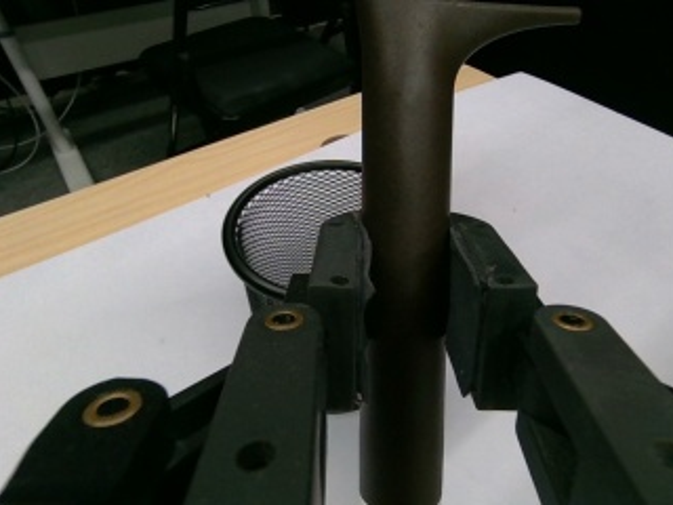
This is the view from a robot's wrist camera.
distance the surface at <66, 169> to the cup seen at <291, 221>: 1472 mm
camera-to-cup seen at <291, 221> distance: 238 mm
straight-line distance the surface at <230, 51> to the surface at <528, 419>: 1153 mm
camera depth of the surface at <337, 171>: 228 mm
